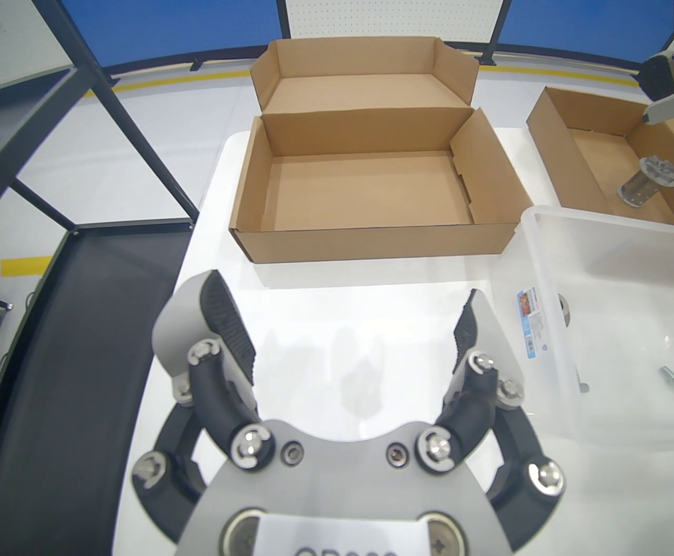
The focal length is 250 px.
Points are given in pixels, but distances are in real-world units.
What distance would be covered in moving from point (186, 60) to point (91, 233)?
5.478 ft

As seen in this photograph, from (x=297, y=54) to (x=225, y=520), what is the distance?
59.6 centimetres

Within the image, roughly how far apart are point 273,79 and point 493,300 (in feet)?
1.554

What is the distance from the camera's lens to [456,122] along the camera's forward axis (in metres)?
0.362

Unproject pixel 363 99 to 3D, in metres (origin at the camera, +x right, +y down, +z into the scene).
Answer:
(0.049, -0.280, 0.380)

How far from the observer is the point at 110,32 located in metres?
1.320

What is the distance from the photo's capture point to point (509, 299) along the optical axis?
249mm

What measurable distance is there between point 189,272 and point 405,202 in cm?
29.8

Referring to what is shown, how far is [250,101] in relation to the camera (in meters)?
1.439

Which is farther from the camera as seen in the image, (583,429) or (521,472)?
(583,429)

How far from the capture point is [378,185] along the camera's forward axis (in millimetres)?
365

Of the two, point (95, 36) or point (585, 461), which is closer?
point (585, 461)

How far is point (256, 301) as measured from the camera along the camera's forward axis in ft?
0.952

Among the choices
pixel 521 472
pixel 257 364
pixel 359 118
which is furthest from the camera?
pixel 359 118

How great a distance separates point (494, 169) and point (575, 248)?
0.425ft

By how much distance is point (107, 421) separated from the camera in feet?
1.122

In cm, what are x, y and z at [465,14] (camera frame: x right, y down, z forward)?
(79.8, -158.4, 135.2)

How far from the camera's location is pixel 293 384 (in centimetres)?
25.1

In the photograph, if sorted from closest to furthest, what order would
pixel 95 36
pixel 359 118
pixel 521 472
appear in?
pixel 521 472
pixel 359 118
pixel 95 36

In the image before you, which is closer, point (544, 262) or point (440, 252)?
point (544, 262)

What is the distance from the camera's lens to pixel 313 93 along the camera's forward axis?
0.401 m

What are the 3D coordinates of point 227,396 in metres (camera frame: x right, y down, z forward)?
(-0.031, 0.035, 0.075)

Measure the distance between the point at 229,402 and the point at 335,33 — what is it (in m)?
2.049
